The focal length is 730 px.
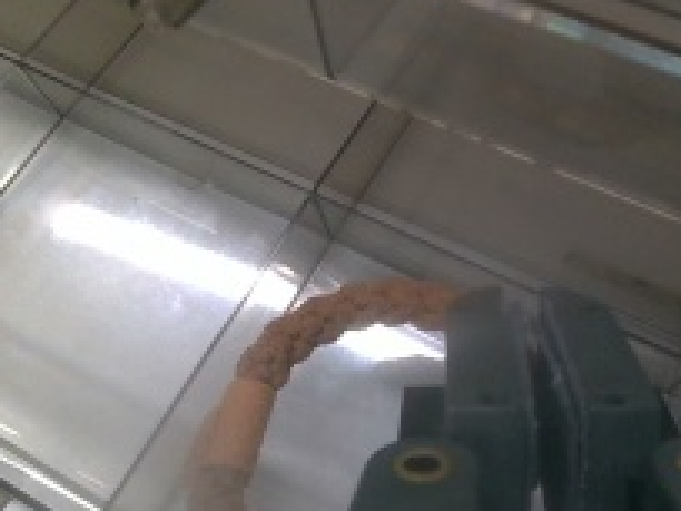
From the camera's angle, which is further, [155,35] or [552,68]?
[155,35]

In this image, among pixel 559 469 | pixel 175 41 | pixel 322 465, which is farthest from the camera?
pixel 175 41

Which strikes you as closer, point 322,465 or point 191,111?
point 322,465

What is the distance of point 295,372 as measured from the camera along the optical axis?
0.142 metres

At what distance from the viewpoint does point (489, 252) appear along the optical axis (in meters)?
0.145

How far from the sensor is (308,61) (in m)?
0.125

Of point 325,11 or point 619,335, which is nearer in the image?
point 619,335

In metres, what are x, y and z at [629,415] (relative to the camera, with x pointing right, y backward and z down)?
(0.030, -0.070, 0.017)

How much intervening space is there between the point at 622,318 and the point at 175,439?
3.46 inches

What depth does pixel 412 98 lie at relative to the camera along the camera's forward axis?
0.117m

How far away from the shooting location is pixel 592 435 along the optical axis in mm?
71

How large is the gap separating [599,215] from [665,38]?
0.069m

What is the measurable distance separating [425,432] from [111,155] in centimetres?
11.7

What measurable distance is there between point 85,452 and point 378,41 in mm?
93

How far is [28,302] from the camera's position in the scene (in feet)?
0.523

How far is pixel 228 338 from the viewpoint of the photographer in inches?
5.80

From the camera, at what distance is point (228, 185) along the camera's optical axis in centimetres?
16.4

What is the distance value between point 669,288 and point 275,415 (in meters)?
0.080

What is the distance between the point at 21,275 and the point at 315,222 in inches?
2.45

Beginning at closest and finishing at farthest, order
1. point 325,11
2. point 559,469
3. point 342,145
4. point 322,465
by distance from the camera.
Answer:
point 559,469 → point 325,11 → point 322,465 → point 342,145

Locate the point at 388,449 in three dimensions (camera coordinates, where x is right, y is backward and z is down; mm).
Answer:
(5, -73, 20)

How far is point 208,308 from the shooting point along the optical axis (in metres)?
0.151

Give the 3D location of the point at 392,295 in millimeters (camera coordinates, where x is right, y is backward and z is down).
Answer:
(9, -123, 7)
